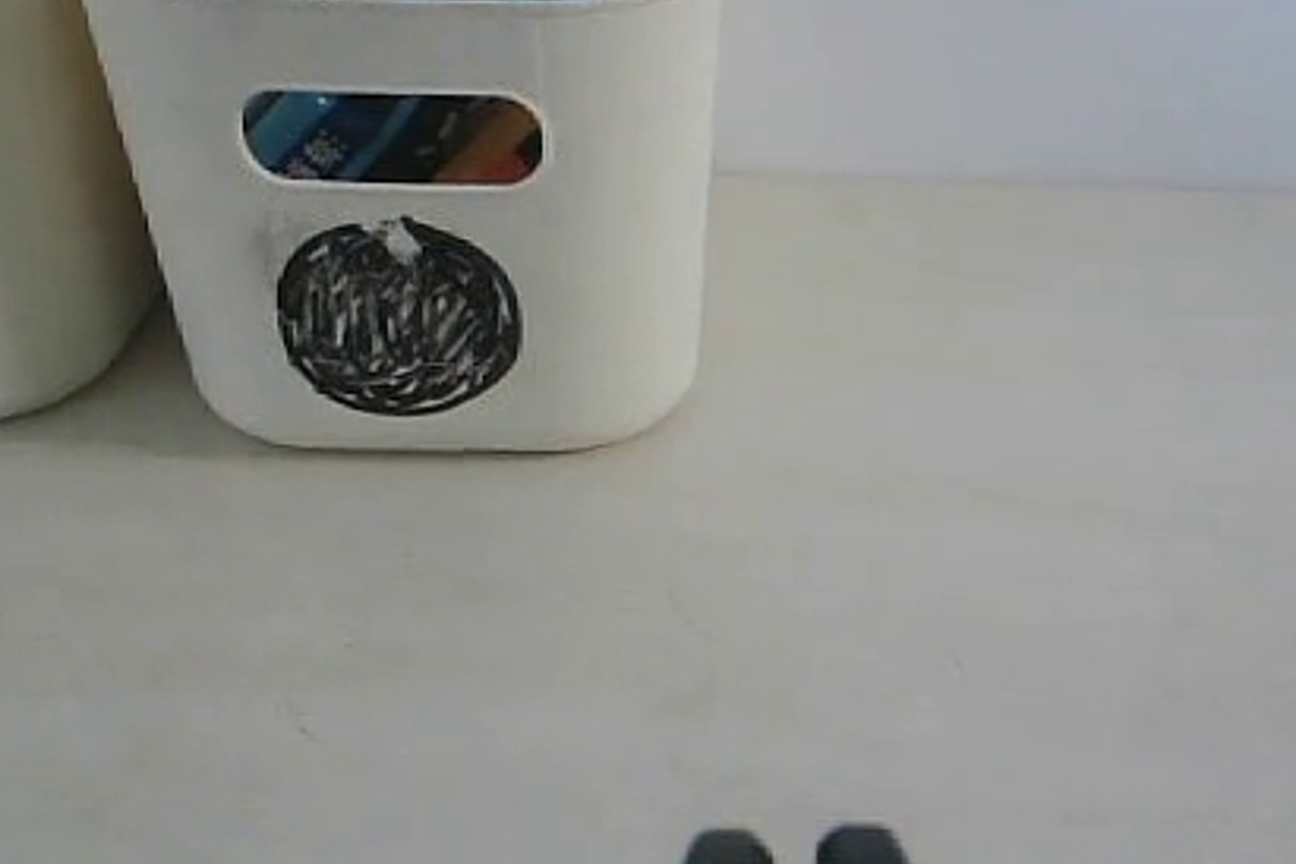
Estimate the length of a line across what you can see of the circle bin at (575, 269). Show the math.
Real span ≈ 15.6 cm
Edges: (127, 140), (711, 140)
Span in the image = 711 − 127 = 584 px
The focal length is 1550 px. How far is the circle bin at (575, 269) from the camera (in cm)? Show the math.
Distance = focal length × real span / span in the image = 1550 × 15.6 / 584 = 41.4 cm
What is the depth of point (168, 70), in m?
0.395
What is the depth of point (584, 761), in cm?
37.1
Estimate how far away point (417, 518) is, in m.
0.449
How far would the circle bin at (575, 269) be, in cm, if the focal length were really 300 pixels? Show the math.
Distance = focal length × real span / span in the image = 300 × 15.6 / 584 = 8.0 cm
